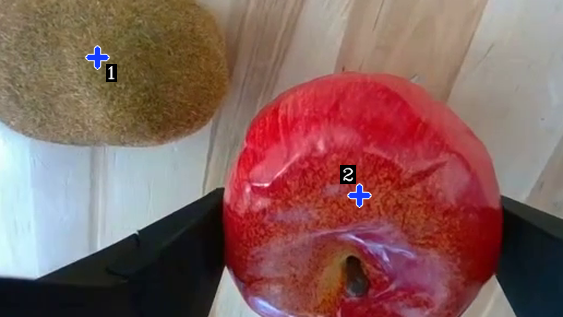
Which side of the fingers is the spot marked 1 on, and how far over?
6.9 centimetres left

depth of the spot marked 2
7.8 centimetres

